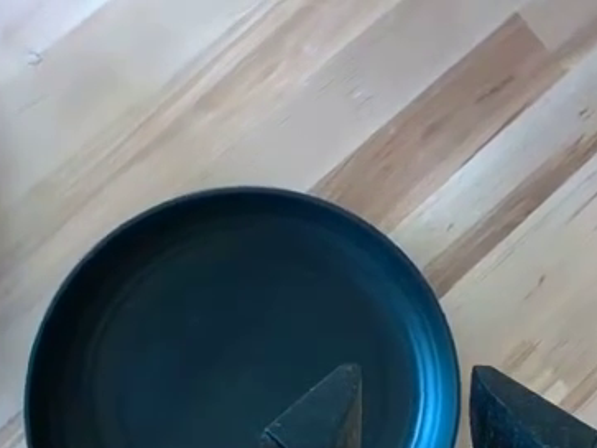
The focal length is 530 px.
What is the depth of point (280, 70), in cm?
27.5
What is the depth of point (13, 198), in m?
0.257
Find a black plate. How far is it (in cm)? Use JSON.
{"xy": [247, 290], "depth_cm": 26.5}
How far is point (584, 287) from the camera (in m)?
0.298
